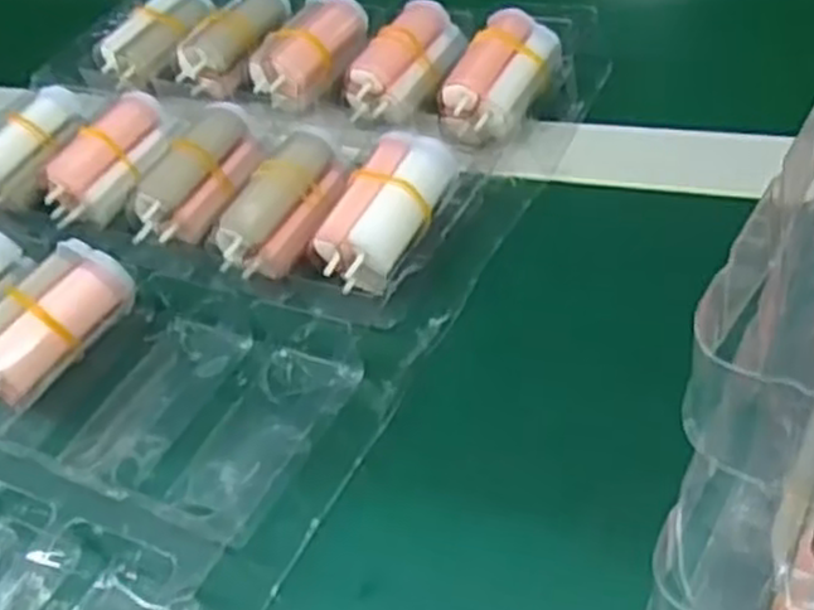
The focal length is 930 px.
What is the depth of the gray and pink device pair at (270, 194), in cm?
37.3
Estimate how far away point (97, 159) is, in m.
0.408
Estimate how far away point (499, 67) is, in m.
0.397
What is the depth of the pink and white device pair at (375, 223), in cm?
35.8
